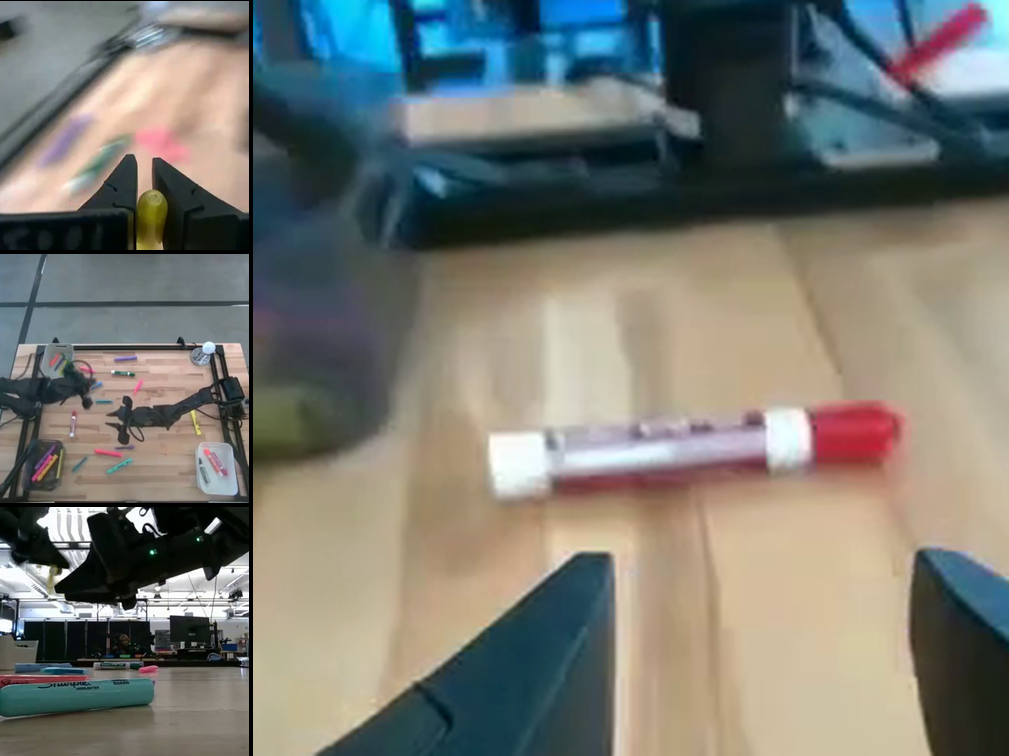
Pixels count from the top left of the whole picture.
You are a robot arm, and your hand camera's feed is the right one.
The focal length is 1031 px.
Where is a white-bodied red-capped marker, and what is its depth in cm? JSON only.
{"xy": [692, 446], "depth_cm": 29.8}
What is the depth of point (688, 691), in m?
0.248
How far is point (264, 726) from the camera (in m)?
0.244
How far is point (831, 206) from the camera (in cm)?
43.8
